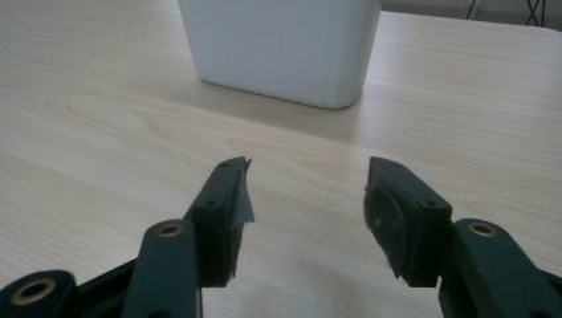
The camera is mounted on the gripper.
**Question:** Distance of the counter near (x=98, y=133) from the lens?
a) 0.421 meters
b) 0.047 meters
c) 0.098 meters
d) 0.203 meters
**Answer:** d

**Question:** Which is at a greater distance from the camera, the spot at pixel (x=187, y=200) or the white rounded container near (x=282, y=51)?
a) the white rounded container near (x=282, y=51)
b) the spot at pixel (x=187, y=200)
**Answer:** a

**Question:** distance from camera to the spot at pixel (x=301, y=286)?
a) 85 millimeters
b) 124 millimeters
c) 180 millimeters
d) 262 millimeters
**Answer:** b

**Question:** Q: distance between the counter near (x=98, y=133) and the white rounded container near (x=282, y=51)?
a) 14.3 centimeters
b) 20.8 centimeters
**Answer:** a

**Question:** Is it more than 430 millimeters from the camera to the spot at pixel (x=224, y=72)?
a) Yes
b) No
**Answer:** b

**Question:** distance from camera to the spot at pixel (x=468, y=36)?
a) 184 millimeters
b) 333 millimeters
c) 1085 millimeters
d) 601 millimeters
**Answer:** b

